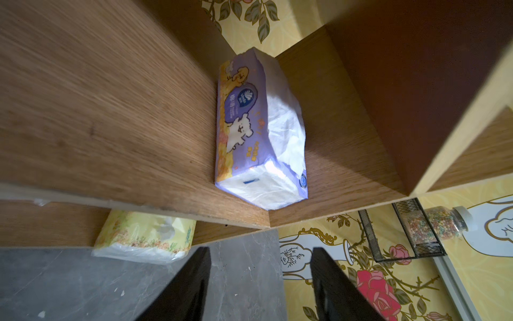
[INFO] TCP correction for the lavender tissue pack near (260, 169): Right by 2mm, then up by 21mm
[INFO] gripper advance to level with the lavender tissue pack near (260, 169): 49mm
